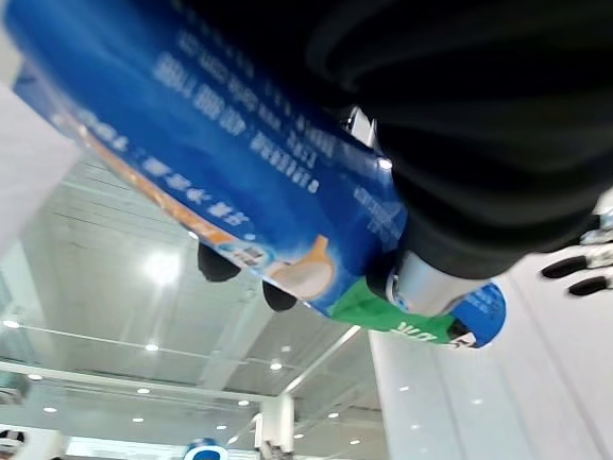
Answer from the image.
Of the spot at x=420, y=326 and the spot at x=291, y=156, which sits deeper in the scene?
The spot at x=420, y=326.
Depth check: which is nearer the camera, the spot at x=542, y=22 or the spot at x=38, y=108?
The spot at x=542, y=22.
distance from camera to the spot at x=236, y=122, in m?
0.079 meters.
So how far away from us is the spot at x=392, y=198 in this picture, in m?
0.108 meters.
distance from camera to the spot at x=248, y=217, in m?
0.094 meters.
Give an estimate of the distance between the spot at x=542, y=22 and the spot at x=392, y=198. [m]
0.068 meters.
